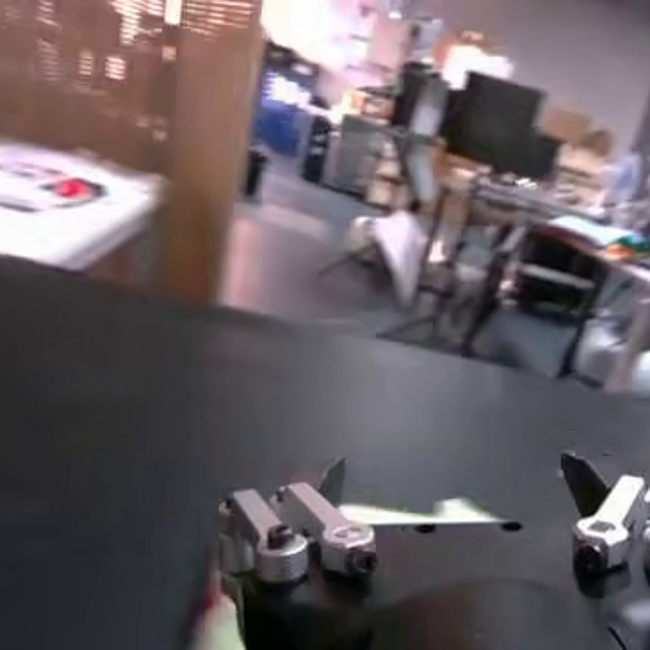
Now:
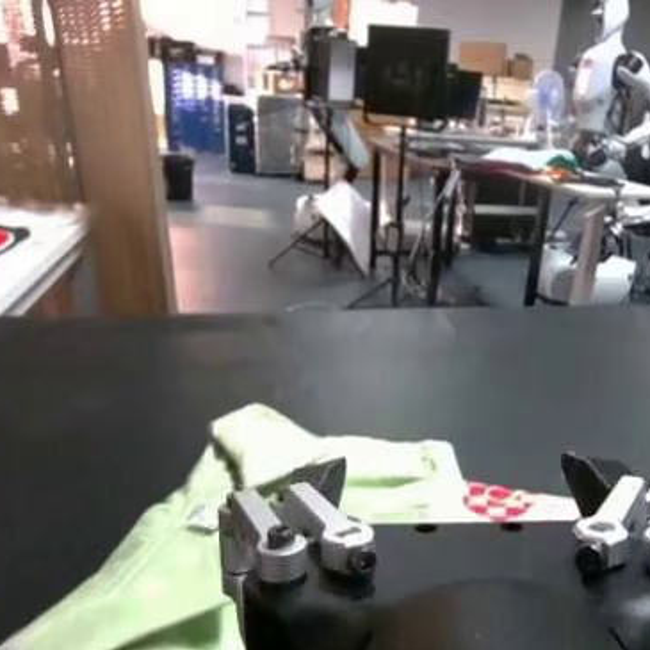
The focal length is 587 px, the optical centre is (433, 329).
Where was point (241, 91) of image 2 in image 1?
[328, 105]
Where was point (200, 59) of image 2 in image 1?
[297, 68]
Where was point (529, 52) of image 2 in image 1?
[613, 131]
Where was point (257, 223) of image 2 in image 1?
[312, 232]
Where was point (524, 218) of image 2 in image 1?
[574, 288]
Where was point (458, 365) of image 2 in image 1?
[504, 433]
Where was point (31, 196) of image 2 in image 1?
[114, 158]
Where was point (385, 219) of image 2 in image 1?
[437, 257]
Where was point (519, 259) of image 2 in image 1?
[560, 328]
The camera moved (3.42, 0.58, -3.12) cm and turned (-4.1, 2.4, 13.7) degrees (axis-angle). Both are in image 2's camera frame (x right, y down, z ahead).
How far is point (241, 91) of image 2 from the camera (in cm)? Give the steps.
Match in image 1: (328, 105)
Lens distortion: small
With the camera's turn undone = (328, 105) rotated by (4.1, -2.4, -13.7) degrees = (242, 89)
Parallax in y = 89 - 91 = -2 px, too small to triangulate
Estimated depth ≈ 617.3 cm
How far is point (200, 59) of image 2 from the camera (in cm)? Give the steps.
Match in image 1: (297, 68)
Lens distortion: small
With the camera's turn undone = (297, 68) rotated by (4.1, -2.4, -13.7) degrees = (200, 58)
Parallax in y = 58 - 59 = -1 px, too small to triangulate
Estimated depth ≈ 607.4 cm
